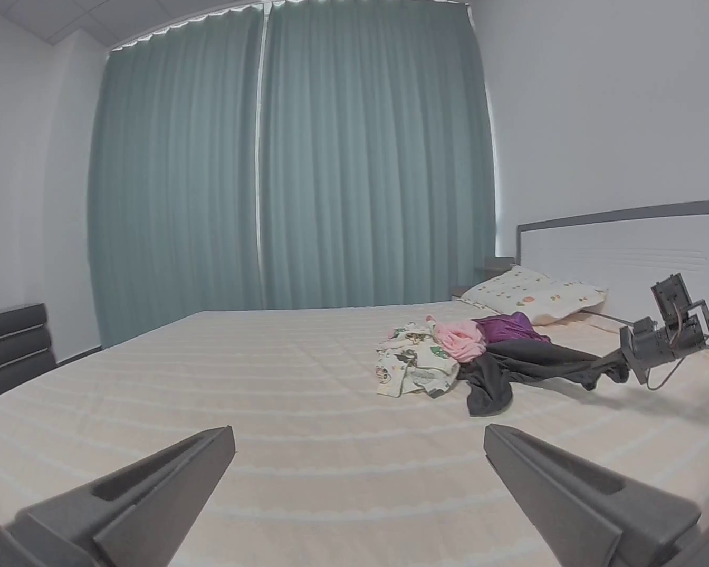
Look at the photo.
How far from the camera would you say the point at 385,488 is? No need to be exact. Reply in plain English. That's 0.3 m.
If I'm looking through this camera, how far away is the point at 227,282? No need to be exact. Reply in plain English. It's 1.9 m away.
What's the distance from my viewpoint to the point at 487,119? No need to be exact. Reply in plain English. The point at 487,119 sits about 1.7 m away.
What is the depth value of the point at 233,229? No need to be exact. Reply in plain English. Close to 1.8 m.
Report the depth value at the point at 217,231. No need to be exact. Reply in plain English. Looks like 1.8 m.
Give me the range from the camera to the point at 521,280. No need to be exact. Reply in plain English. That's 1.3 m.
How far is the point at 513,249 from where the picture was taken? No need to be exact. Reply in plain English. 1.6 m, roughly.
